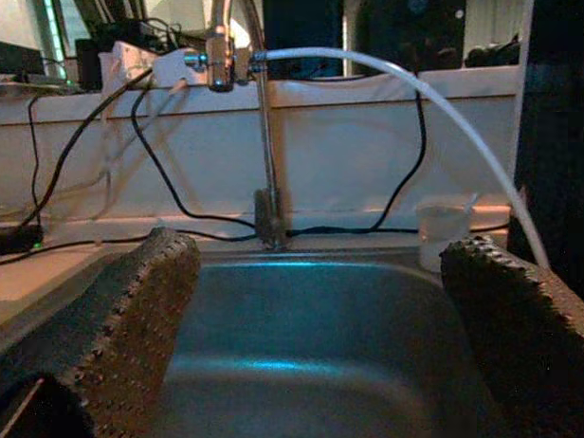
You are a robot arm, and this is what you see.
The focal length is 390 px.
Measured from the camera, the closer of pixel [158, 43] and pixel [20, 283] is pixel [20, 283].
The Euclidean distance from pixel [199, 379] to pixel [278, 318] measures 142 millimetres.
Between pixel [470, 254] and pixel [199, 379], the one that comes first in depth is pixel [470, 254].
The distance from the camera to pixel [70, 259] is 562 millimetres.
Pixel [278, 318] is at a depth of 527 millimetres.
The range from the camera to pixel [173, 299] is 85 millimetres.
